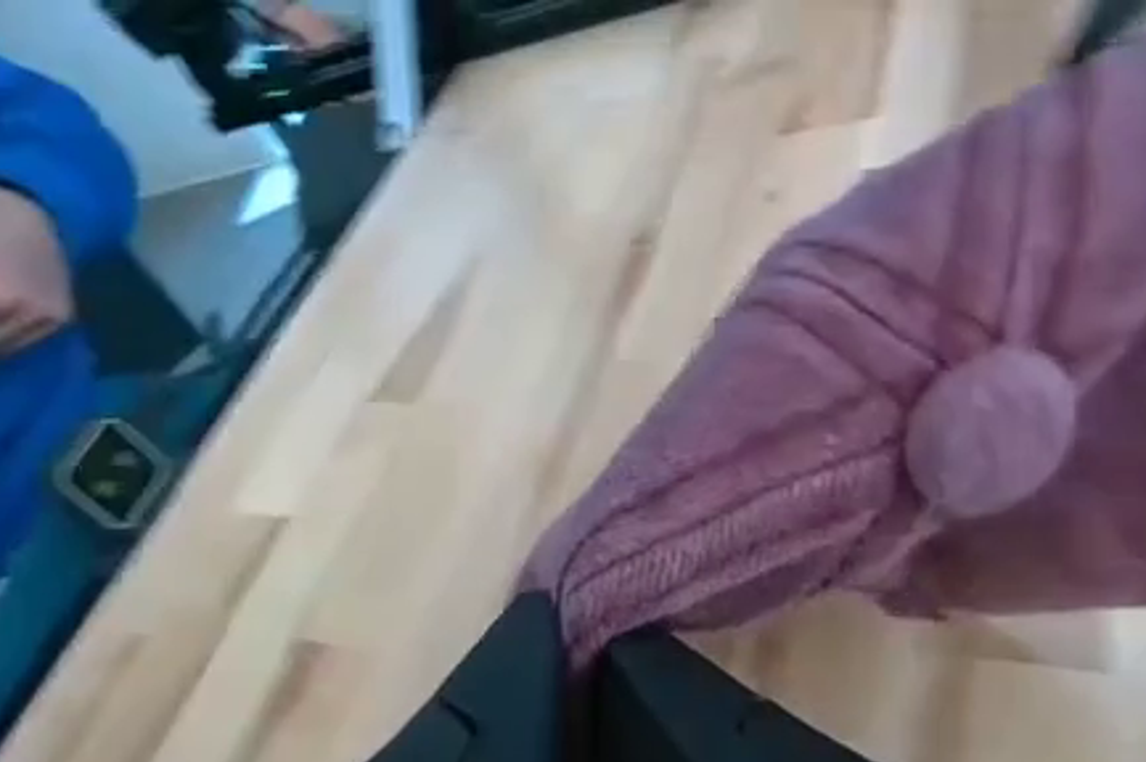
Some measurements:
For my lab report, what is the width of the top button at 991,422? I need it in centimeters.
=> 1.9 centimetres
